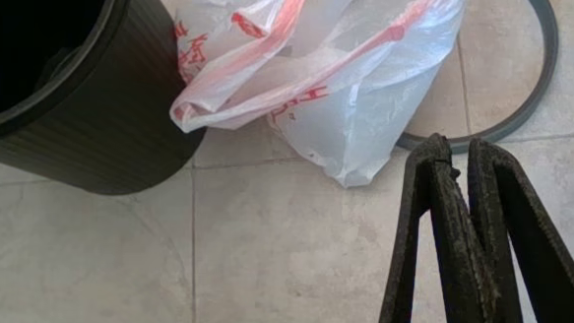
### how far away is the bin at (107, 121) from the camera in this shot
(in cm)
54 centimetres.

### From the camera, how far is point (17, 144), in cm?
Roughly 51 centimetres.

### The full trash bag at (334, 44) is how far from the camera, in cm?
Around 56 centimetres.

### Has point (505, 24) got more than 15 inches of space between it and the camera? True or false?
True.

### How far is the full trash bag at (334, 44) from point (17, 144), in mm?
~254 millimetres

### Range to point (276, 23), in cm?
52 centimetres or so.

